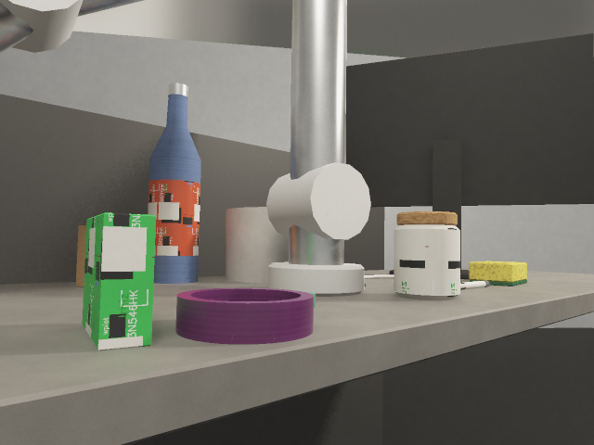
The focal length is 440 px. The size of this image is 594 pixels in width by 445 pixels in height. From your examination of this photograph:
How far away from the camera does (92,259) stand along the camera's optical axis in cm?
27.7

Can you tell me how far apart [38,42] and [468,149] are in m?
0.778

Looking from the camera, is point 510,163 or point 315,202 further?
point 510,163

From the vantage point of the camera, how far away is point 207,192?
1115mm

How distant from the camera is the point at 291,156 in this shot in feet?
1.854

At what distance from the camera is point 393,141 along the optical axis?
979 millimetres

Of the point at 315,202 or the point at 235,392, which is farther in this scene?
the point at 315,202

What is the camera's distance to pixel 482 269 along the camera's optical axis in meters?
0.724

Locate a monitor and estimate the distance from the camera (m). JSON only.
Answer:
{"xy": [476, 127], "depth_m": 0.918}

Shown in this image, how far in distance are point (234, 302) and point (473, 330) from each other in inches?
9.62

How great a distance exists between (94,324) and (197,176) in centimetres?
43.5

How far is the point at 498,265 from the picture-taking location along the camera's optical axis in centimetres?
70.9

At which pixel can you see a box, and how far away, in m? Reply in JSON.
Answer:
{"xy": [119, 280], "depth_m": 0.245}

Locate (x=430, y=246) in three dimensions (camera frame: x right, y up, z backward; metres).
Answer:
(0.147, -0.026, -0.492)

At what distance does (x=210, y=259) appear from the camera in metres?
1.115

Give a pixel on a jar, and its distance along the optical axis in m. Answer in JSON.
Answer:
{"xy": [427, 256], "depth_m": 0.492}

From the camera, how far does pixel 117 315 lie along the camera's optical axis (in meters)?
0.244

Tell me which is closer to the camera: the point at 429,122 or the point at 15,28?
the point at 15,28

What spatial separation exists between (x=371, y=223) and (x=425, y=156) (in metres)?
0.610

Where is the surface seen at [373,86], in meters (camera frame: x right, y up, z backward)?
(0.173, 0.306, -1.002)
